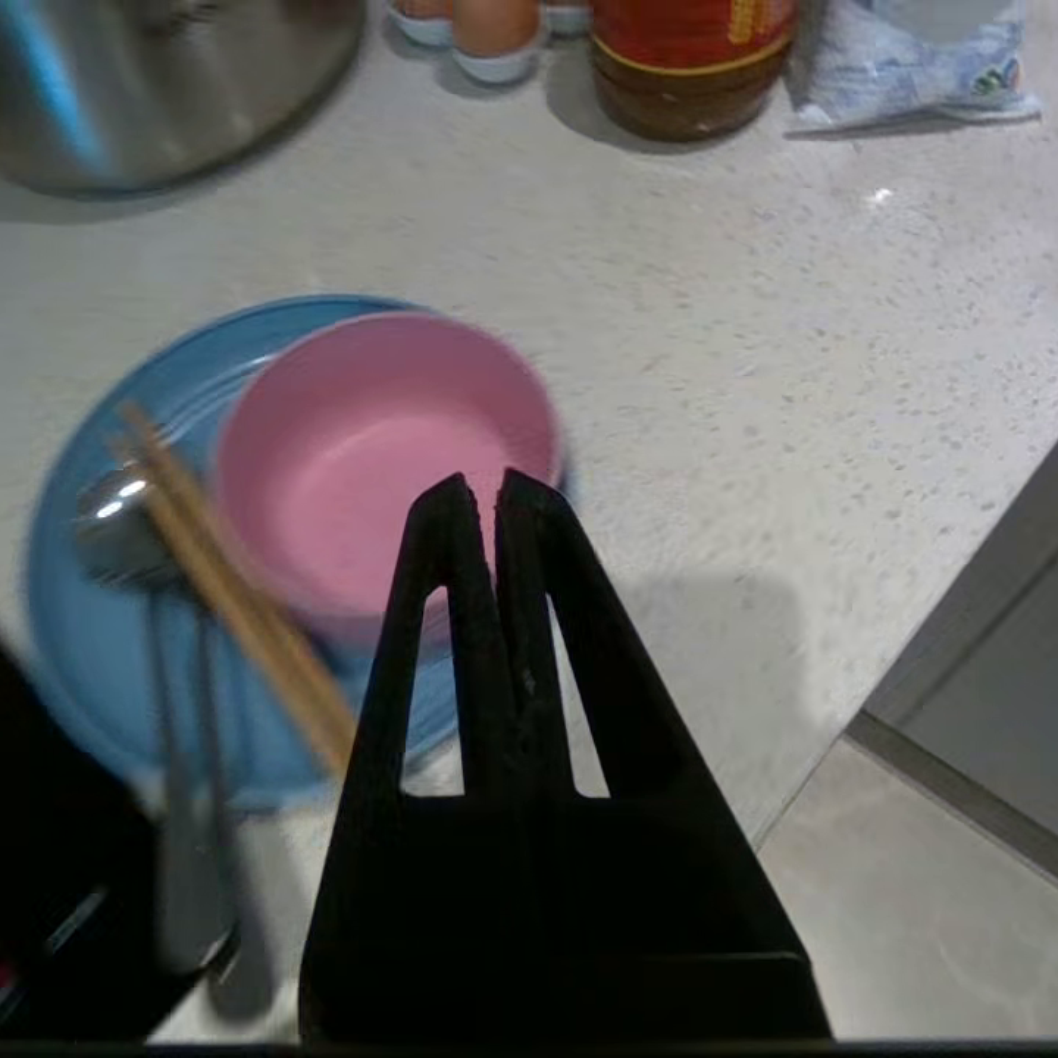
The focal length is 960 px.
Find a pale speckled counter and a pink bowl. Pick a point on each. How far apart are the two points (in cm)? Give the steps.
Pale speckled counter: at (789, 368), depth ≈ 34.4 cm
Pink bowl: at (384, 456), depth ≈ 33.5 cm
Difference across the image ≈ 15.0 cm
Depth difference = 34.4 - 33.5 = 0.9 cm
Distance = √(difference across the image² + depth difference²) = √(15.0² + 0.9²) = 15.0 cm
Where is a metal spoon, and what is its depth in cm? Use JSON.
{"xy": [118, 520], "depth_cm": 33.0}
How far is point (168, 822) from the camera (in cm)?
29.4
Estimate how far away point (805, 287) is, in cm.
35.8
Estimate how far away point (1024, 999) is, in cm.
96.4
